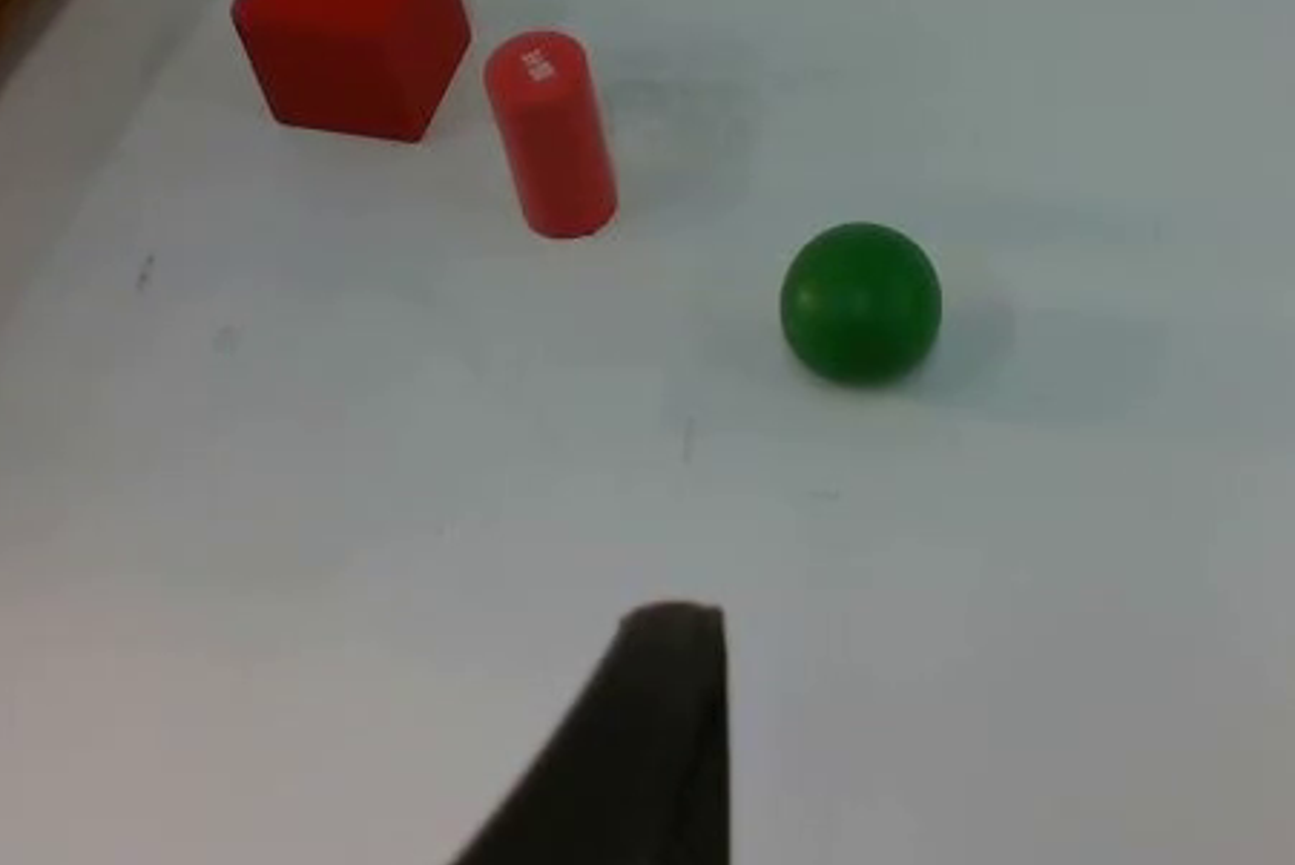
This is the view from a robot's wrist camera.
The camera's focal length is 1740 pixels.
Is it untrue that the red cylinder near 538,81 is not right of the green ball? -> no
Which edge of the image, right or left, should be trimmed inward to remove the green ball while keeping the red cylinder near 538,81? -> right
